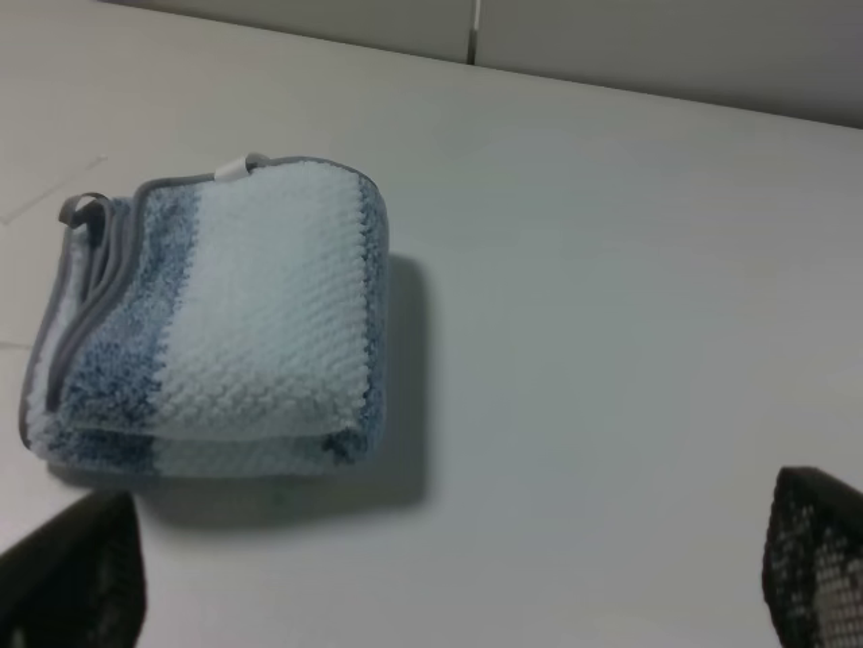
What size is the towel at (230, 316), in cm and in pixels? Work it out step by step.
Actual size ≈ 17.4 cm
Edges: (46, 312), (384, 320)
Size in pixels = sqrt((384 - 46)^2 + (320 - 312)^2) = 338 px
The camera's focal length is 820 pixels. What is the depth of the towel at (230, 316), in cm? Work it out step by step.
Depth = focal length * actual size / size in pixels = 820 * 17.4 / 338 = 42.2 cm
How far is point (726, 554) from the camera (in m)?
0.41
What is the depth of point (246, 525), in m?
0.40
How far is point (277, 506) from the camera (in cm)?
41.0
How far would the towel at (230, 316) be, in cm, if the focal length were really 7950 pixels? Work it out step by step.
Depth = focal length * actual size / size in pixels = 7950 * 17.4 / 338 = 409.3 cm
